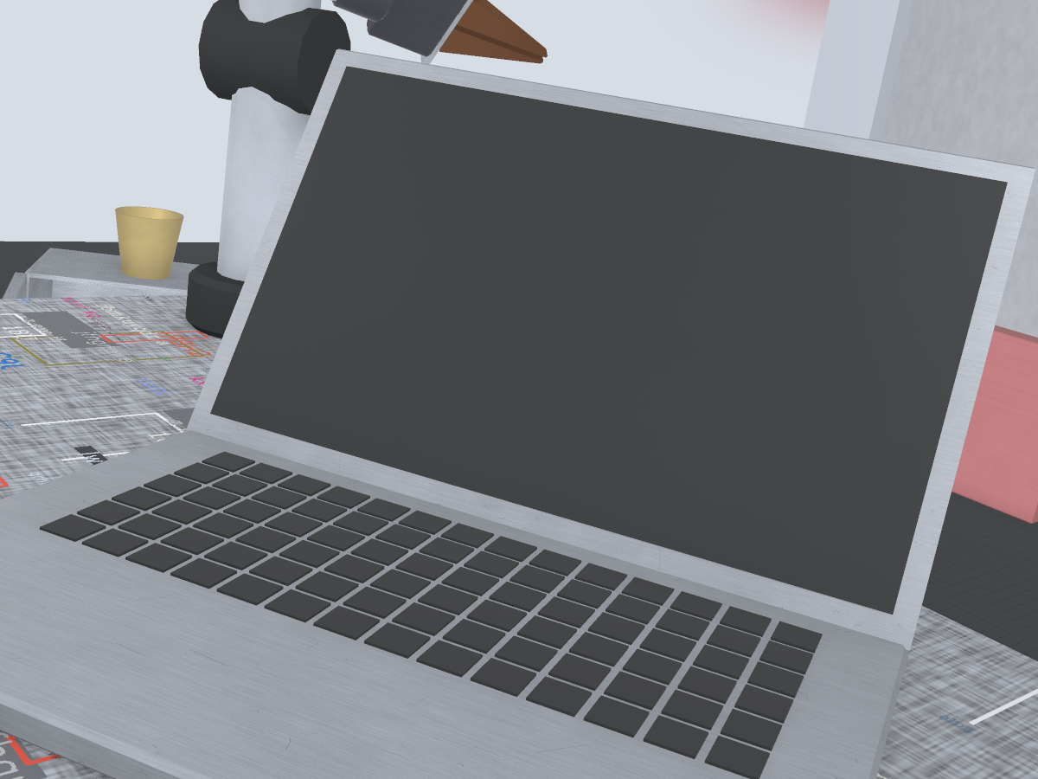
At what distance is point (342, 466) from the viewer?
54.6 cm

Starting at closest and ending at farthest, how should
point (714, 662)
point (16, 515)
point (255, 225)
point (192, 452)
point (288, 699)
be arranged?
point (288, 699) < point (714, 662) < point (16, 515) < point (192, 452) < point (255, 225)

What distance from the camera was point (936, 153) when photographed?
0.516 m

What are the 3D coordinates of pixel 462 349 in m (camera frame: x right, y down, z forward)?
(-0.025, -0.017, 0.547)

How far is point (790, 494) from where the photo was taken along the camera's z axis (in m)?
0.491

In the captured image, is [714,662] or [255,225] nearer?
[714,662]

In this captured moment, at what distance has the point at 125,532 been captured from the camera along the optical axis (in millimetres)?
455

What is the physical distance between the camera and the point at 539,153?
1.854ft

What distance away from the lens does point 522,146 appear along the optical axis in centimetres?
56.8

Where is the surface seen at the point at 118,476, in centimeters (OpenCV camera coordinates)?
(-16.1, 3.5, 50.6)

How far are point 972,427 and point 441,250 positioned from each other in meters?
3.324

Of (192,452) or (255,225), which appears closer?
(192,452)

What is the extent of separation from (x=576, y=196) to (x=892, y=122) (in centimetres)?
466.7

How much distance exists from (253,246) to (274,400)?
0.229 metres

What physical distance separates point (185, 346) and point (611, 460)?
0.332 metres

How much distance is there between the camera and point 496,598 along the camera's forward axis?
448mm

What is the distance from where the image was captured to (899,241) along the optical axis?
20.05 inches

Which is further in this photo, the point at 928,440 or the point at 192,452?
the point at 192,452

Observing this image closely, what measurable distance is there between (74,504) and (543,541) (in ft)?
0.596

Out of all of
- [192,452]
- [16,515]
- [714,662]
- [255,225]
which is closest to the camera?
[714,662]

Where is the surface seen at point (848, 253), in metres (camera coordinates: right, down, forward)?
(0.135, -0.056, 0.513)

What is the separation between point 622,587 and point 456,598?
7.0 cm

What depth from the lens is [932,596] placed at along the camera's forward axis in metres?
2.883
